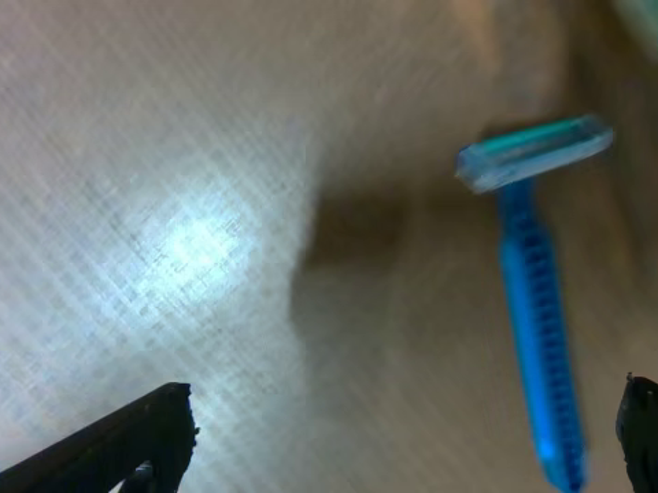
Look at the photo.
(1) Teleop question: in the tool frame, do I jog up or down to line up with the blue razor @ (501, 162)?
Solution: Go up.
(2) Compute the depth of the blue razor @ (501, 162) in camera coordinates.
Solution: About 11.1 cm.
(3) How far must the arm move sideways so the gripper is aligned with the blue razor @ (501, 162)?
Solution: 2.7 cm to the right, roughly.
